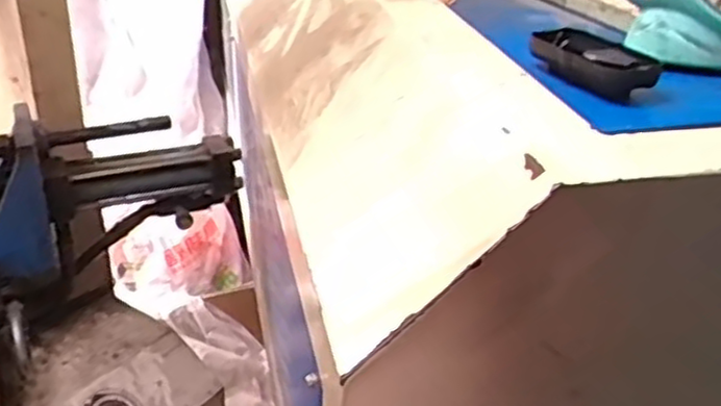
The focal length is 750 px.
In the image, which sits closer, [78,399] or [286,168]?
[286,168]

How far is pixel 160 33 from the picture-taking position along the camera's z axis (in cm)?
211.9

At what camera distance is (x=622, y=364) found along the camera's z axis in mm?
641

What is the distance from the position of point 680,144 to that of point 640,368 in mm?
217

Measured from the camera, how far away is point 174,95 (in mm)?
2120

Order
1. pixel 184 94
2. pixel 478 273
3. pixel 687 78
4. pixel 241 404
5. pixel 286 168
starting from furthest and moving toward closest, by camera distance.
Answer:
pixel 184 94
pixel 241 404
pixel 286 168
pixel 687 78
pixel 478 273

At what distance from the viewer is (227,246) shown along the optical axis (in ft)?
6.71

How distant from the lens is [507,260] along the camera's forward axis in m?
0.46

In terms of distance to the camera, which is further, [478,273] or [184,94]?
[184,94]

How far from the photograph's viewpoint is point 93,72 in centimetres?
226.8

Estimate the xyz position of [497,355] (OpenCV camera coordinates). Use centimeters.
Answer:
(8.9, 9.9, 48.5)

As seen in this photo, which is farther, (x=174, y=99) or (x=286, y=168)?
(x=174, y=99)

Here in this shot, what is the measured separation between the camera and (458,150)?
0.56 m

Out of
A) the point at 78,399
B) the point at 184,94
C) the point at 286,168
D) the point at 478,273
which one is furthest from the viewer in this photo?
the point at 184,94

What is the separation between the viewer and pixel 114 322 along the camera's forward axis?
1.22 metres

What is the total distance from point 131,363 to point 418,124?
70.9cm

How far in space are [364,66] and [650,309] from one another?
0.35 meters

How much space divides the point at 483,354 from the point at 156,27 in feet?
6.09

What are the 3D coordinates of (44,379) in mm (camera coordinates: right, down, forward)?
(-454, 254, 1078)

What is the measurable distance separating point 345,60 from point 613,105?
31.2cm

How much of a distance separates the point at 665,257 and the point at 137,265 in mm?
1585

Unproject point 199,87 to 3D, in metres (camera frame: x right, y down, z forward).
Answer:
(-0.460, -0.329, 2.146)

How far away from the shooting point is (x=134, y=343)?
116.8 centimetres
